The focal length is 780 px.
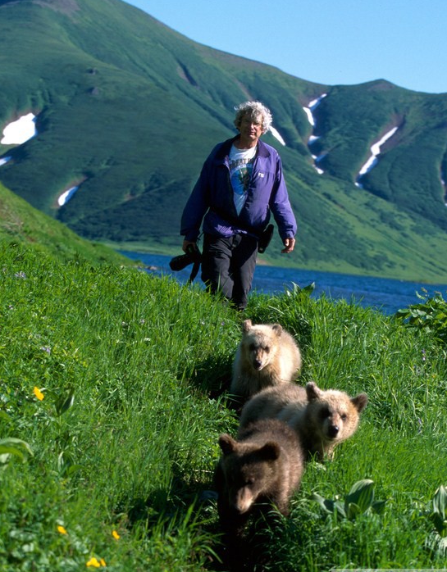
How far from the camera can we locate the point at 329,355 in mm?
8974

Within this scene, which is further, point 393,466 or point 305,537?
point 393,466

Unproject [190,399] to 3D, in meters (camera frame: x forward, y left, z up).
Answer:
(7.83, 0.33, -1.14)

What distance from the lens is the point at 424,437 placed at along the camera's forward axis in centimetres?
803

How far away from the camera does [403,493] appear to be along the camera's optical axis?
19.7 ft

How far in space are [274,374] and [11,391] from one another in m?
3.30

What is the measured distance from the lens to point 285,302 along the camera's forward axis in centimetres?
1054

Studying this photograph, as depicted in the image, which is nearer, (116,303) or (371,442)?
(371,442)

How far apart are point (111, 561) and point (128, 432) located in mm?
2114

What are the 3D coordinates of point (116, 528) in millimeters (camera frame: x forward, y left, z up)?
(5080, 697, -1573)

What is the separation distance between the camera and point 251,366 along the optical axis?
8.37 metres

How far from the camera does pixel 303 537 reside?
542 cm

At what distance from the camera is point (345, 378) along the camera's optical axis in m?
8.75

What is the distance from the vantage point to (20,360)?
643cm

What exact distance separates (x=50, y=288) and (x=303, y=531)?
465cm

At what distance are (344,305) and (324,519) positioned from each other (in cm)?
530

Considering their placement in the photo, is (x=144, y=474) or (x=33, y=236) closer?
(x=144, y=474)

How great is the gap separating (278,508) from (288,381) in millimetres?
2870

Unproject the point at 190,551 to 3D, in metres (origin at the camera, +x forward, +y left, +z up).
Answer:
(5.23, 0.22, -1.78)

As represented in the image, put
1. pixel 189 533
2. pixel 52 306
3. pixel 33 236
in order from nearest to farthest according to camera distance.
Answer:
pixel 189 533 < pixel 52 306 < pixel 33 236

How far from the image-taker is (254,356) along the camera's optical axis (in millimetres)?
7976

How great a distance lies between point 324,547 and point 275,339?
328 cm

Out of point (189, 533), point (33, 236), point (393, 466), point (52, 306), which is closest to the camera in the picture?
point (189, 533)
